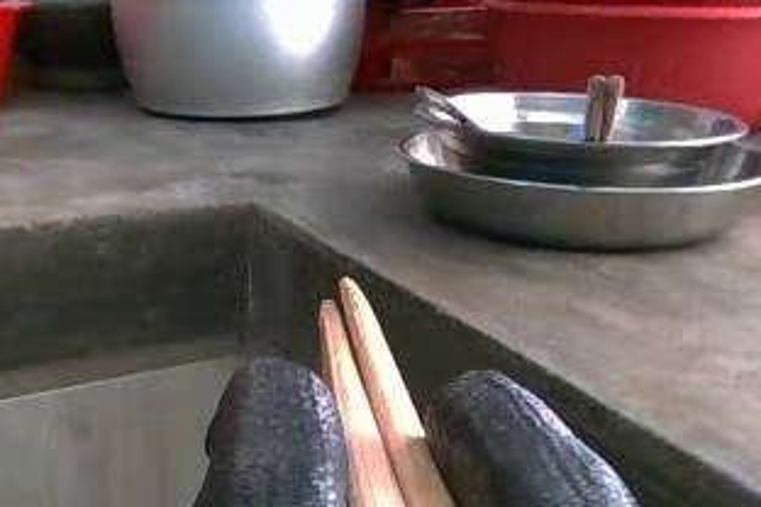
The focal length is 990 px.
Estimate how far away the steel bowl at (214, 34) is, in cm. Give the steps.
Real size ≈ 18.9 cm
Edge pixels: (118, 38), (362, 28)
Size in pixels = √((362 - 118)² + (38 - 28)²) = 244 px
Depth = focal length · real size / size in pixels = 990 · 18.9 / 244 = 76.7 cm
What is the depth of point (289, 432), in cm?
8.1
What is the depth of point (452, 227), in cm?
49.0
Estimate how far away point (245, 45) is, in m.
0.727
